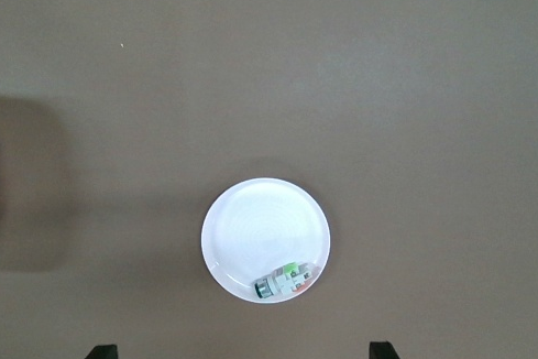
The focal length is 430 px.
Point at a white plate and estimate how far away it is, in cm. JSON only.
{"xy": [265, 225], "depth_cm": 62.0}
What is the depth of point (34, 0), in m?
0.582
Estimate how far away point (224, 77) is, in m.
0.592
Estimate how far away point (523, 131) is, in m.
0.594
